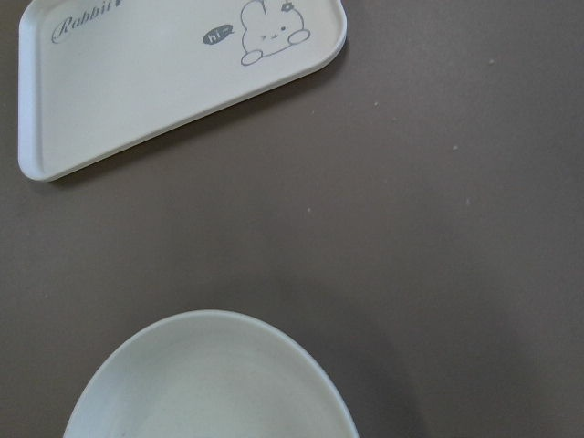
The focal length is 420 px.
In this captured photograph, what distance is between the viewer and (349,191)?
0.29m

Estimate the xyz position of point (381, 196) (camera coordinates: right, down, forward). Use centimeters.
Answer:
(5.8, -1.4, 27.8)

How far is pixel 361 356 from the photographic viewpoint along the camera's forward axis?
253 millimetres

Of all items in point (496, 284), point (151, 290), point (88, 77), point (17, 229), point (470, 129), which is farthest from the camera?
point (88, 77)

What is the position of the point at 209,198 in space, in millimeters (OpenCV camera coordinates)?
(-63, -14, 316)

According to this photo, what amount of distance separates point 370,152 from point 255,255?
0.11 m

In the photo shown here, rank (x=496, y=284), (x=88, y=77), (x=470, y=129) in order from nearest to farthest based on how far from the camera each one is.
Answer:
(x=496, y=284) < (x=470, y=129) < (x=88, y=77)

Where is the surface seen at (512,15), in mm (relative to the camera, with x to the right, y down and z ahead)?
(150, -138, 287)

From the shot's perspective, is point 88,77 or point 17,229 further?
point 88,77

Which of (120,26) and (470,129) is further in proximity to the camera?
(120,26)

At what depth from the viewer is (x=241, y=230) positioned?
0.987 ft

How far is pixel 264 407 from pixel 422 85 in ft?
0.77

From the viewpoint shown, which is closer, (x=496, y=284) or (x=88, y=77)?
(x=496, y=284)

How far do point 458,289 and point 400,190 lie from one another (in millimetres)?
72

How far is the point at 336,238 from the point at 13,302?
0.27 metres

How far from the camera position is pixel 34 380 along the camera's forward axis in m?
0.32

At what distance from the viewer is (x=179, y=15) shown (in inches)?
14.94

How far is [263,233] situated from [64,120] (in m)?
0.23

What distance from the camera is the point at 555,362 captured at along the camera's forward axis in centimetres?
22.4

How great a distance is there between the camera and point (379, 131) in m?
0.29

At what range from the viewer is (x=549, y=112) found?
0.859ft

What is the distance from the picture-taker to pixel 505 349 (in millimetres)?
233

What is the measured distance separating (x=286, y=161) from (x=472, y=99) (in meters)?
0.13
